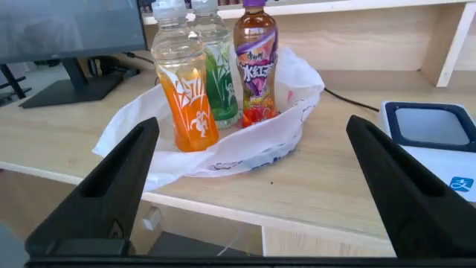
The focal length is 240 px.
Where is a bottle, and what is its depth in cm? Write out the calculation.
Position in the image: (177, 51)
Opposite edges: (160, 78), (205, 71)
Size in the image = sqrt((205 - 160)**2 + (78 - 71)**2) = 46 px
True size ~ 5.8 cm
Distance from the camera = focal length * true size / size in the image = 240 * 5.8 / 46 = 30.3 cm
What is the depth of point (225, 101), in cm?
42.6
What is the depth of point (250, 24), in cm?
32.2
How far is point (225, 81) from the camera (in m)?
0.411
